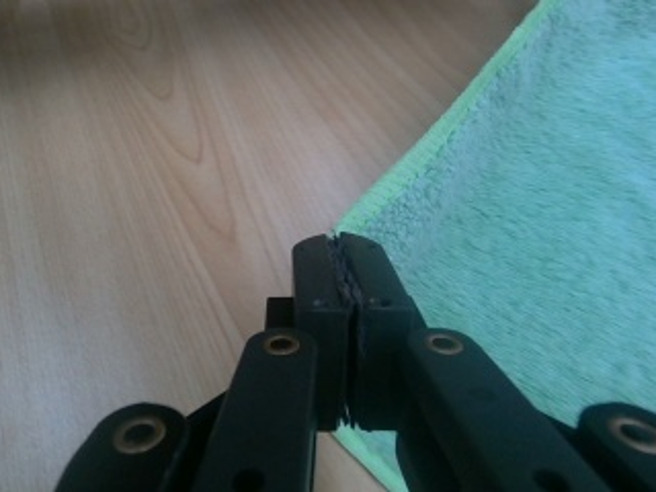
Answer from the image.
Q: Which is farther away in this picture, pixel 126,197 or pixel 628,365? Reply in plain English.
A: Pixel 126,197, by depth.
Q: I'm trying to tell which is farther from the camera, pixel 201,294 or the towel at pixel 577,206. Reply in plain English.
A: Farther: the towel at pixel 577,206
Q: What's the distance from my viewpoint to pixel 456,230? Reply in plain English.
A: About 17.9 cm from the camera.
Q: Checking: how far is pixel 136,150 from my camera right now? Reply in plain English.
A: I'd estimate 18.5 cm.
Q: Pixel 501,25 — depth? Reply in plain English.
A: Approximately 22.3 cm.
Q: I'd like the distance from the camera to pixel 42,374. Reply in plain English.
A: Estimated at 14.2 cm.
